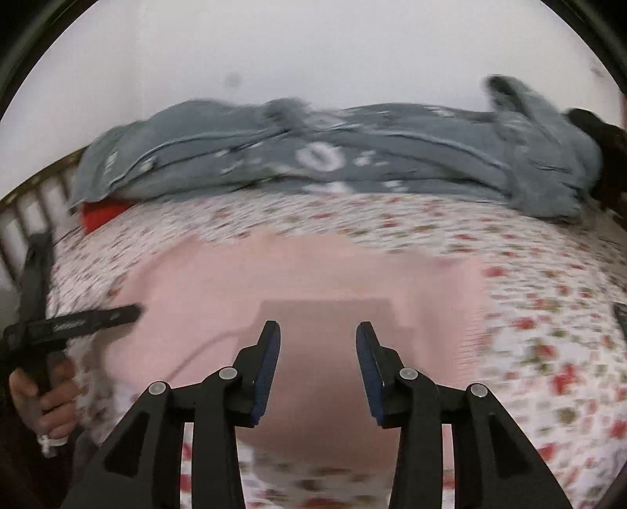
- How far is the spot at column 167, row 196 from where the picture was taken? Report lengths in cm.
- 65.0 centimetres
- What's the z-distance of the spot at column 471, row 116 from the camera? Report lengths in cm.
- 54.9 centimetres
- Tell me the depth offset from the spot at column 173, row 113 to the spot at column 289, row 92. Report lengths in cm.
- 13.8 centimetres
- i need the depth for the spot at column 365, row 299
Report lengths in cm.
- 21.8 centimetres
- What depth would a depth sensor at the camera report for the spot at column 397, row 194? Report lengths in cm.
- 48.0 centimetres
- How far into the scene is the spot at column 200, row 129, counting from the camera? Report lengths in cm.
- 52.8 centimetres
